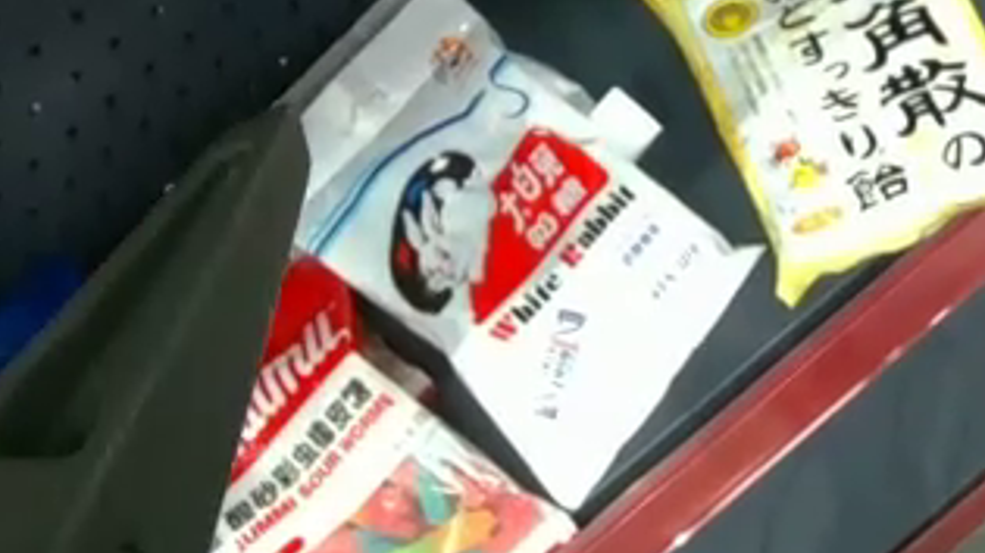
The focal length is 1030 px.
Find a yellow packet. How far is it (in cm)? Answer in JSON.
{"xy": [886, 132], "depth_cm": 44.4}
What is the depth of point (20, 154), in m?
0.494
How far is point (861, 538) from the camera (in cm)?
78.7
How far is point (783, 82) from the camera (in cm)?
46.5
